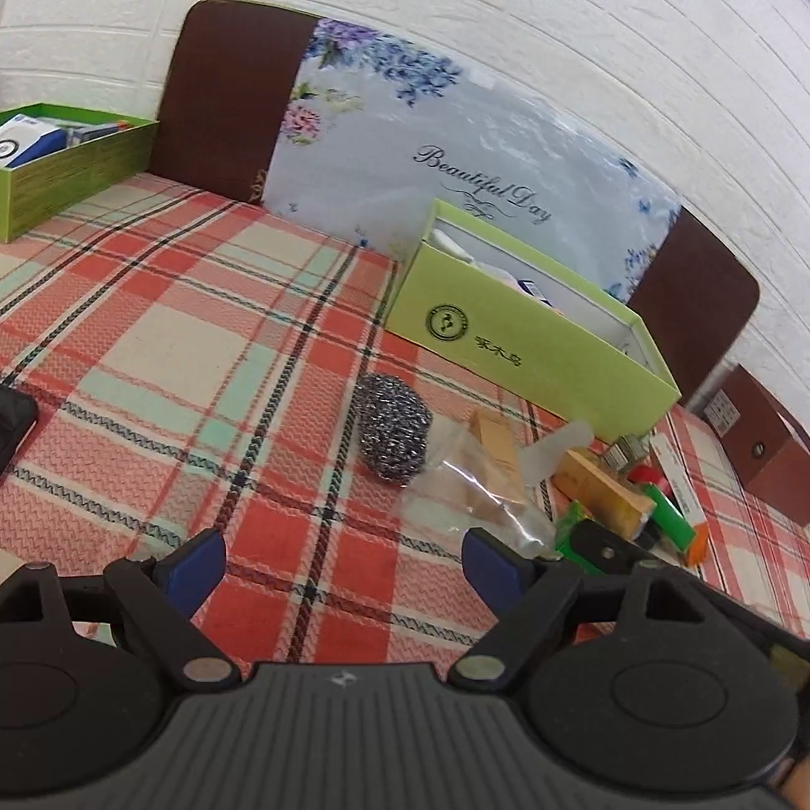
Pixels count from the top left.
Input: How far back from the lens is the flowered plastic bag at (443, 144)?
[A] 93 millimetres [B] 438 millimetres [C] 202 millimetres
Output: [B]
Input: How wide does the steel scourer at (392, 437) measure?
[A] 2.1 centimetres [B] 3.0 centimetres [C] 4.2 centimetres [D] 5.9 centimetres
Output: [C]
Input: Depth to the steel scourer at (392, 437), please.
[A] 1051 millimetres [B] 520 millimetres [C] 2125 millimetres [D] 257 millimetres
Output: [D]
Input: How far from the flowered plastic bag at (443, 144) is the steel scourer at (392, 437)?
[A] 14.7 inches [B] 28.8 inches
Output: [A]
